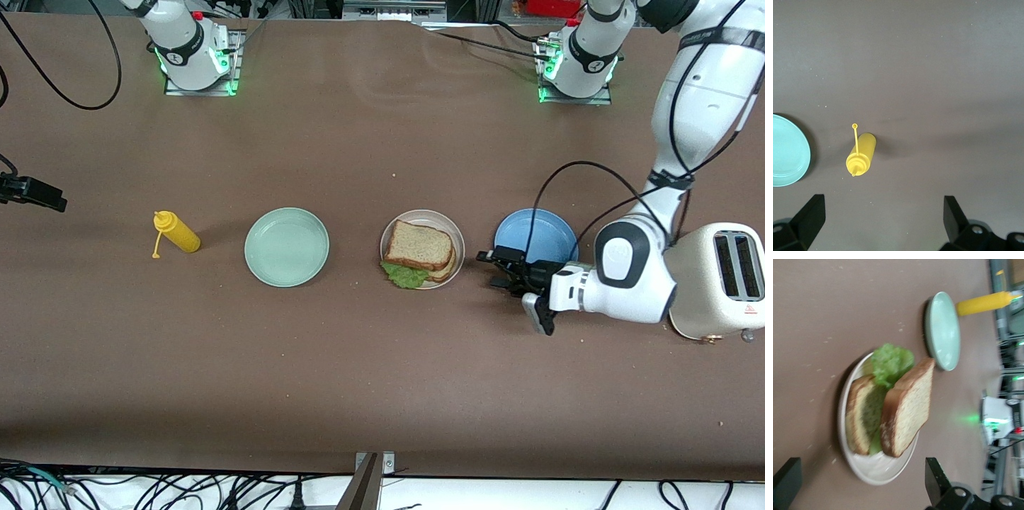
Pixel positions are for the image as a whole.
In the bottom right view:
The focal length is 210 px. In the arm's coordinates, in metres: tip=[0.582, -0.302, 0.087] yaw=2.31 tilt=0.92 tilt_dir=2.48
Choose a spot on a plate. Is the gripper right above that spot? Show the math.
Plate: at (876, 473)
Where the gripper would land: (790, 443)
Gap right in the picture ≈ 0.133 m
Gap up in the picture ≈ -0.070 m
Picture right, in the arm's axes = (cos(yaw), sin(yaw)) = (cos(2.31), sin(2.31)) = (-0.674, 0.739)
Picture up, in the arm's axes = (-sin(yaw), cos(yaw)) = (-0.739, -0.674)
Move = gap right × picture right + gap up × picture up = 0.133 × (-0.674, 0.739) + (-0.070) × (-0.739, -0.674) = (-0.038, 0.145) m
New position = tip + move = (0.582, -0.302) + (-0.038, 0.145) = (0.544, -0.157) m
Distance to move = √((-0.038)² + 0.145²) = 0.150 m
Lined up (within 0.02 m)? 0.150 ≥ 0.02, so no
